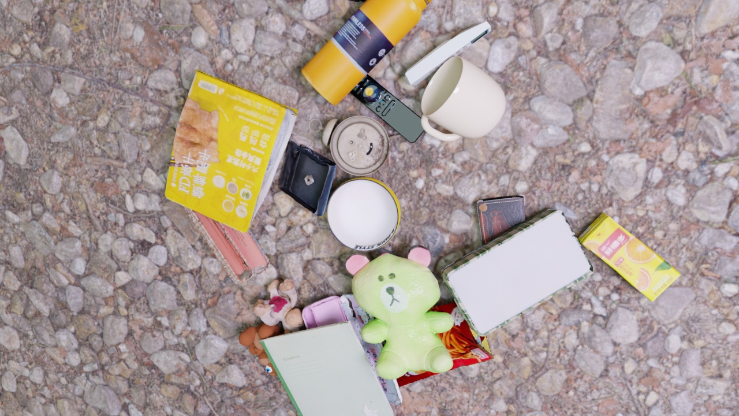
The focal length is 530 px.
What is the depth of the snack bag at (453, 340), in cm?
89.9
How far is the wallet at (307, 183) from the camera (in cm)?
86.3
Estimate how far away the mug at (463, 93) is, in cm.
77.4
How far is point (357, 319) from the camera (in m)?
0.877
